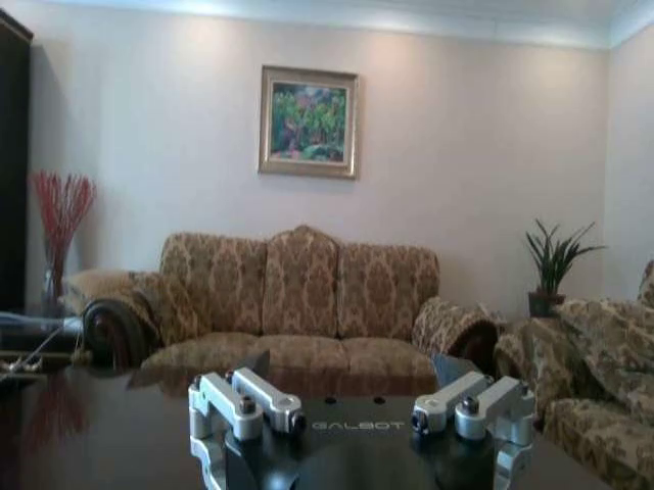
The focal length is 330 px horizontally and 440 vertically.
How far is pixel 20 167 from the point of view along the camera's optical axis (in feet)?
8.270

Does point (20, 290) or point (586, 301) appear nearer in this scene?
point (586, 301)

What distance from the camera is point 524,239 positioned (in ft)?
9.292

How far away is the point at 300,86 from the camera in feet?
8.857

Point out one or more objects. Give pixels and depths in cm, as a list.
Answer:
- counter (92, 430): 88.5 cm

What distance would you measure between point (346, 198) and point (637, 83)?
245.1 cm

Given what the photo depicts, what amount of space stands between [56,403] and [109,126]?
2.158 meters

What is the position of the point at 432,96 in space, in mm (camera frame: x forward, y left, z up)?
(2797, -876, 974)

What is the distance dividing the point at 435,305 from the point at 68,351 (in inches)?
86.46

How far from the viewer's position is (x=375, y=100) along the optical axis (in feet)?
9.072

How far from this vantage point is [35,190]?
2.597 metres

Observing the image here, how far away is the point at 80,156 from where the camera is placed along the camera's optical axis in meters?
2.622

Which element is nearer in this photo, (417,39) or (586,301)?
(586,301)

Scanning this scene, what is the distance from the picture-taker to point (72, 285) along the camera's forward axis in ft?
7.089

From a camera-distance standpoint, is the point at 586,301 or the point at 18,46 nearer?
the point at 586,301

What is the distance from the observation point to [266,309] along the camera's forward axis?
2350mm

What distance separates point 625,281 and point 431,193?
66.40 inches

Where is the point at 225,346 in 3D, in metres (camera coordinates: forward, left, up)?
(1.889, 0.589, -0.411)
